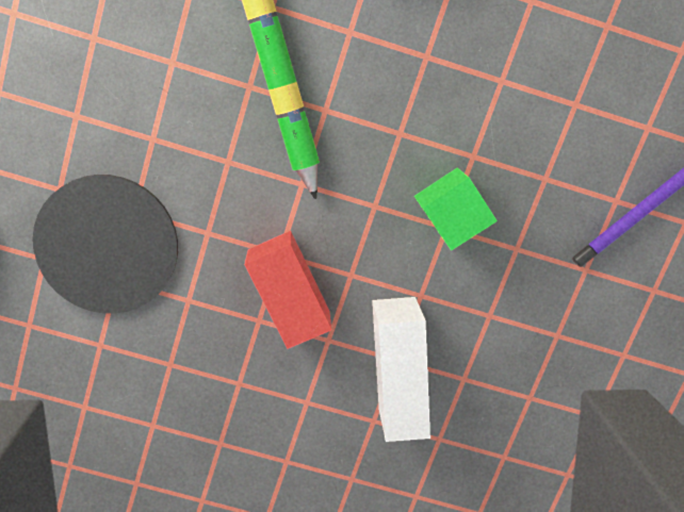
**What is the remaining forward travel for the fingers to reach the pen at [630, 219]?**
30.2 cm

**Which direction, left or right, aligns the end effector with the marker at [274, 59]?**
Left

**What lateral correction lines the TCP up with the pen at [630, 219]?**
Right by 18.8 cm

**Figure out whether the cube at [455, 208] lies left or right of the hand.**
Right

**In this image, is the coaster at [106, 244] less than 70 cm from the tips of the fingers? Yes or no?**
Yes

